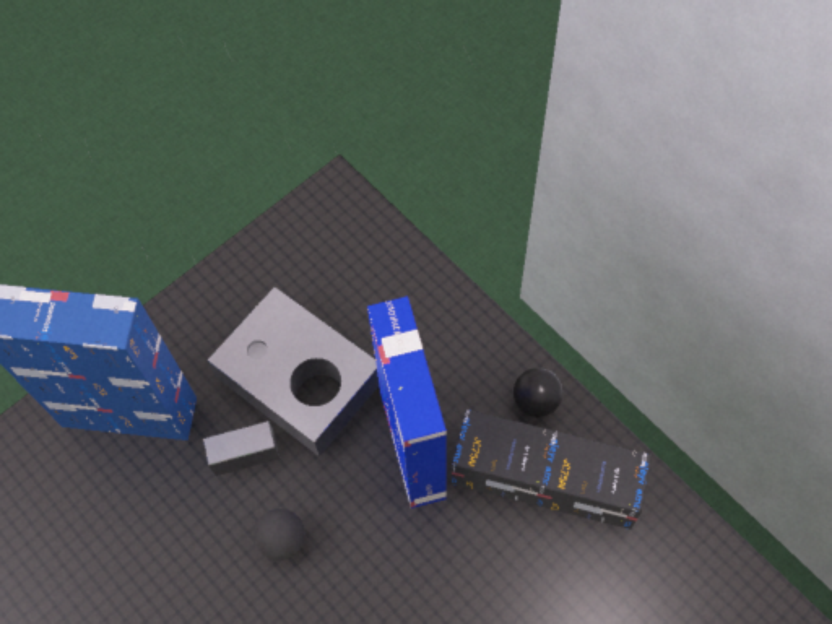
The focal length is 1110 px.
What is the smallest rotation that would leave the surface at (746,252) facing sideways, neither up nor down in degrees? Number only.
0
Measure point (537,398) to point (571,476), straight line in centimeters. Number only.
7.9
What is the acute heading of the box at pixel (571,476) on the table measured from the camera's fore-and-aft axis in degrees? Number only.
72
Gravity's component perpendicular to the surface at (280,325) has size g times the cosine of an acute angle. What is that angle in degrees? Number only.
0
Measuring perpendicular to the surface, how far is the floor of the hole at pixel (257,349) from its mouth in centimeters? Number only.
0.6
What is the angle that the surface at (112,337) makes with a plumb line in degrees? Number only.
90
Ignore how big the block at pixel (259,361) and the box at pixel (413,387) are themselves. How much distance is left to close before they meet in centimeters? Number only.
0.5
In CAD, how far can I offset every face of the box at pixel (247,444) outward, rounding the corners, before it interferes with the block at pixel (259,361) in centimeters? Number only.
0.8
